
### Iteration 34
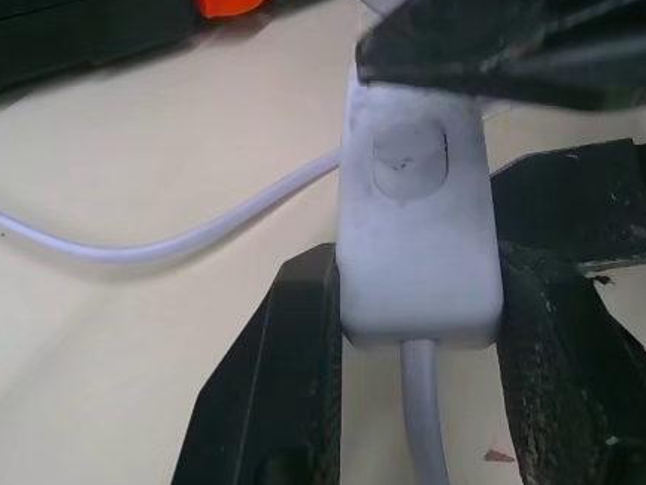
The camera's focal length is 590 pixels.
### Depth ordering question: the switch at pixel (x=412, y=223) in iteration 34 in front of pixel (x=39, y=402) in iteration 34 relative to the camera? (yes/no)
yes

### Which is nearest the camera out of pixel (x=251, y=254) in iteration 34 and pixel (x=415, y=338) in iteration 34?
pixel (x=415, y=338) in iteration 34


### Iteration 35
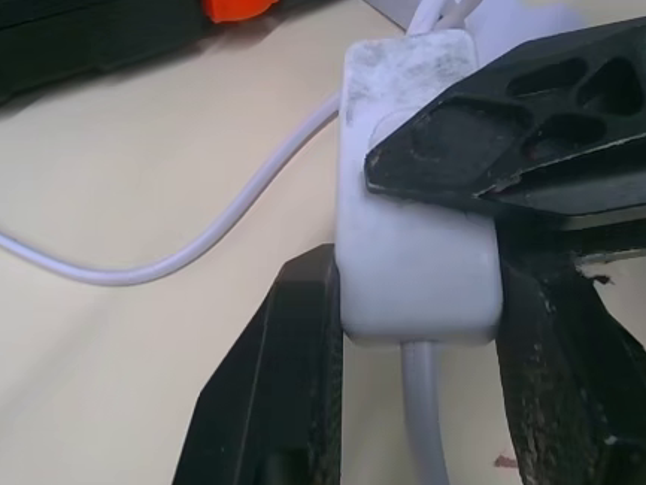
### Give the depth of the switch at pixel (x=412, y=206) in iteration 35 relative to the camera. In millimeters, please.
85

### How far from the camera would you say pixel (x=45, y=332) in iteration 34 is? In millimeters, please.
163

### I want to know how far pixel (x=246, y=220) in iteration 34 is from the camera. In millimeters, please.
183

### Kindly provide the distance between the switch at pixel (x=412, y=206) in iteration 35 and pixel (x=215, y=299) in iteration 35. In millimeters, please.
97

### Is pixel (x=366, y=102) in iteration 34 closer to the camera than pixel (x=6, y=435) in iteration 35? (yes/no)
yes

